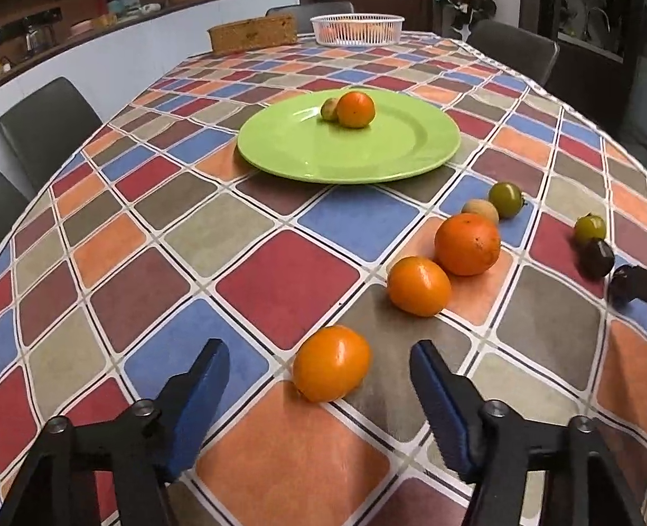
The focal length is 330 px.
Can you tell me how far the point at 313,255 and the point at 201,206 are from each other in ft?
0.37

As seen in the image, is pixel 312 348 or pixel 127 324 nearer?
pixel 312 348

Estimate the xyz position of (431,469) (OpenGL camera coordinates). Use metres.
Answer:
(0.048, -0.091, -0.116)

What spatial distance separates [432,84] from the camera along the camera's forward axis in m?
0.45

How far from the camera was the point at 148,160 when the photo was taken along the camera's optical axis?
336 millimetres

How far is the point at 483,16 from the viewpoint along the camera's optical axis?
4.660ft

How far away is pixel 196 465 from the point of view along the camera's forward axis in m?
0.12

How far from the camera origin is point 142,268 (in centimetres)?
21.2

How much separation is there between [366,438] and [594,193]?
319mm

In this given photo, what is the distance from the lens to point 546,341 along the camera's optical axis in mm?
150

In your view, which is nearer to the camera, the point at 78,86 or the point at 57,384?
the point at 57,384

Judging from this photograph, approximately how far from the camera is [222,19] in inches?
56.55

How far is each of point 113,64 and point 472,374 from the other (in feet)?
5.55

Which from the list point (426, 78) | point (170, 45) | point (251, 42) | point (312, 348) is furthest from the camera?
point (170, 45)

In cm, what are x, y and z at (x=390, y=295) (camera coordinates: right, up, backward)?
(3.5, -1.7, -16.7)

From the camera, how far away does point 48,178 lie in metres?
0.68

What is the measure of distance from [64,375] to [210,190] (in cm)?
19.5

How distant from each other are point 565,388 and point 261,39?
994 mm

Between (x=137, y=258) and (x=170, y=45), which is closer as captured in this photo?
(x=137, y=258)

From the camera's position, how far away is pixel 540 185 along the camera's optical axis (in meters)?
0.25

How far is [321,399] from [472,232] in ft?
0.39

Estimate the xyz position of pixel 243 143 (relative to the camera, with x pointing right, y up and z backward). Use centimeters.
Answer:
(-7.6, 11.3, -28.6)

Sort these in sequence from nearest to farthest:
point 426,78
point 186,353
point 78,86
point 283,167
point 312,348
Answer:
1. point 312,348
2. point 186,353
3. point 283,167
4. point 426,78
5. point 78,86
